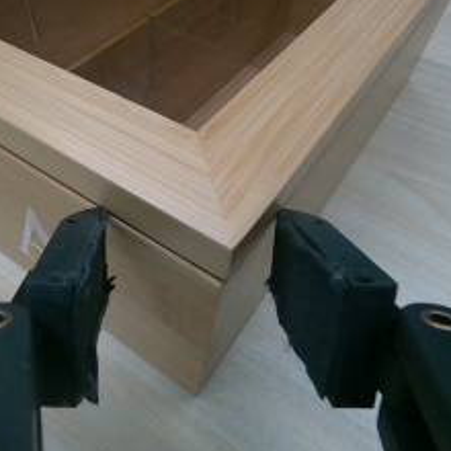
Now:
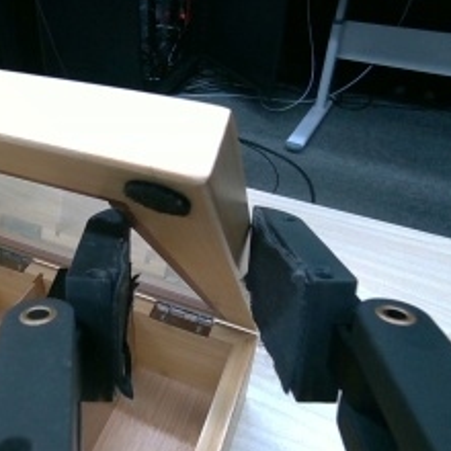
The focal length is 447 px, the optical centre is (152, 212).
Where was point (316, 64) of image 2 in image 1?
out of view
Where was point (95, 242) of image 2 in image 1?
on the gripper
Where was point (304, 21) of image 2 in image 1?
out of view
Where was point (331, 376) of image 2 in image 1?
on the gripper
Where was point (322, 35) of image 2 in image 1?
out of view
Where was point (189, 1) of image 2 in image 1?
out of view
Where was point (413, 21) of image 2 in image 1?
out of view
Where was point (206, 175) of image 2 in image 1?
moved
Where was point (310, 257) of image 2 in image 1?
on the gripper
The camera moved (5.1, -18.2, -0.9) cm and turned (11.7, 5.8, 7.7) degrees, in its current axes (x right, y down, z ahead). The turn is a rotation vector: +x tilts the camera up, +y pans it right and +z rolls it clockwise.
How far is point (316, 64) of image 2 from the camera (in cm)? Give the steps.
In image 1: out of view, so can't triangulate
Estimated depth ≈ 220.0 cm
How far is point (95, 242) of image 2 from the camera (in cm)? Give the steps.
In image 1: it moves with the camera, so can't triangulate
Estimated depth ≈ 8.3 cm
